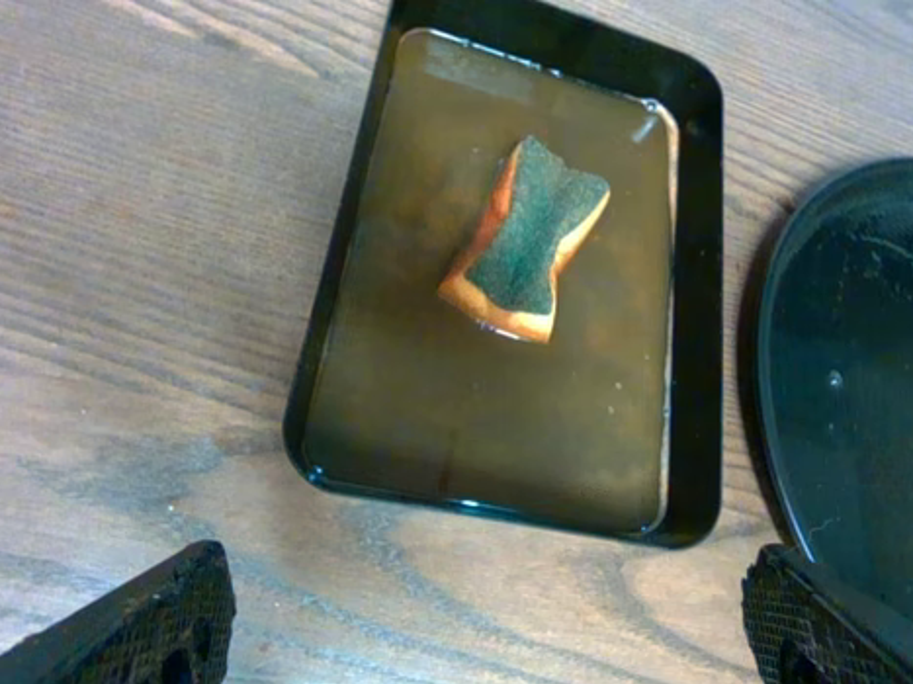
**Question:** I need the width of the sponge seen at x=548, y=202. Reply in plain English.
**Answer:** Around 5 cm across.

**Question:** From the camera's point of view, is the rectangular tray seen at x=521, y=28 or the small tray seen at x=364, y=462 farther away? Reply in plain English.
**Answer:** The rectangular tray is the more distant one.

